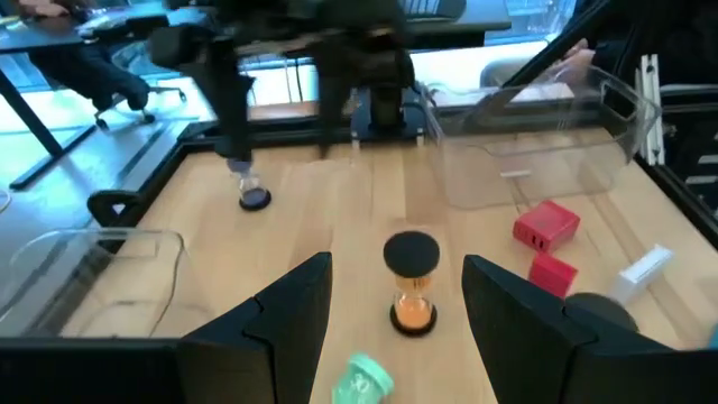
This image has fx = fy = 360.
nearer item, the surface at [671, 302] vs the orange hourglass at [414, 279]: orange hourglass at [414, 279]
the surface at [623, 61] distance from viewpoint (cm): 52
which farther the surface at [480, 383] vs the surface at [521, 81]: surface at [521, 81]
